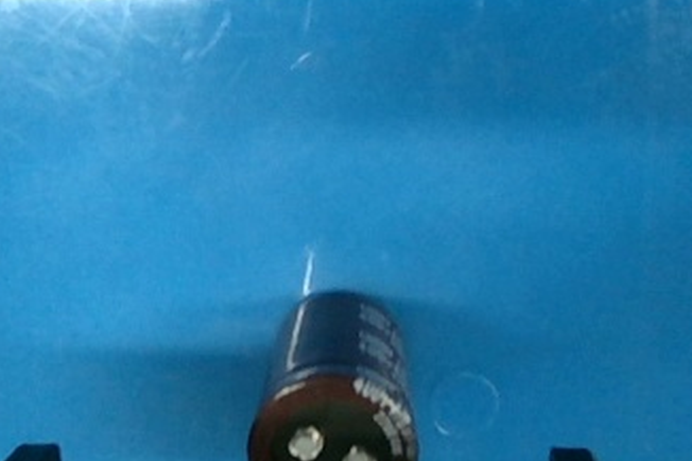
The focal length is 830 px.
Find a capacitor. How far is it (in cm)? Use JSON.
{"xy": [334, 430], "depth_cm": 14.3}
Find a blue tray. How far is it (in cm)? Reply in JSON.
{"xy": [92, 39], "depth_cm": 17.5}
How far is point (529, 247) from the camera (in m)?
0.184
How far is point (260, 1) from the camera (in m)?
0.173
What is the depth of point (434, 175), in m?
0.181
